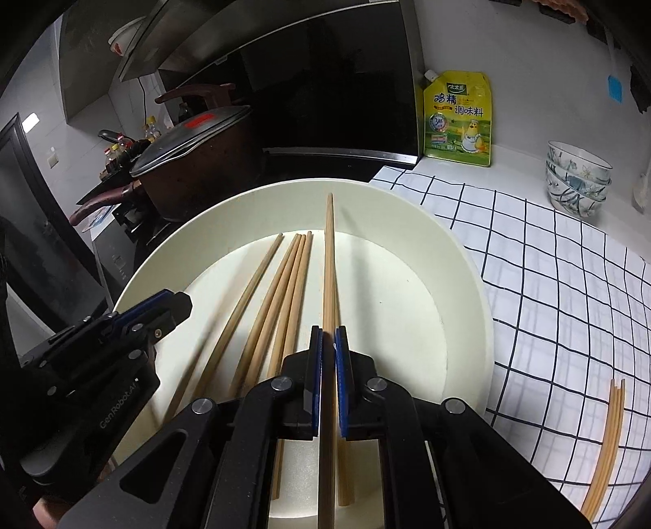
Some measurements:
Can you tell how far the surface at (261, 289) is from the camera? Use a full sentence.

The range from the camera to the surface at (261, 289) is 221 mm.

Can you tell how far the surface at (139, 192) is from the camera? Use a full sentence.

The range from the camera to the surface at (139, 192) is 276 mm.

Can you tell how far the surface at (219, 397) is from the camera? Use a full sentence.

The range from the camera to the surface at (219, 397) is 159 mm.

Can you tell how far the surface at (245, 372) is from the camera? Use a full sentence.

The range from the camera to the surface at (245, 372) is 167 mm.

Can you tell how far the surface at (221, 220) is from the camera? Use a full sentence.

The range from the camera to the surface at (221, 220) is 243 mm.

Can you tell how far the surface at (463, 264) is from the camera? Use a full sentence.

The range from the camera to the surface at (463, 264) is 131 mm.

